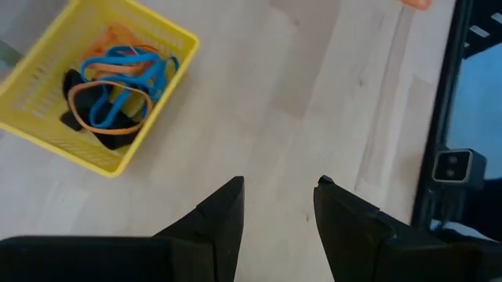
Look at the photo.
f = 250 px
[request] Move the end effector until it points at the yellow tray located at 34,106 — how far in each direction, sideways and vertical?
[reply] left: 20.4 cm and up: 1.1 cm
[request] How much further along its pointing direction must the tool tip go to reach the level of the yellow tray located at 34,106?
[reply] about 12.2 cm
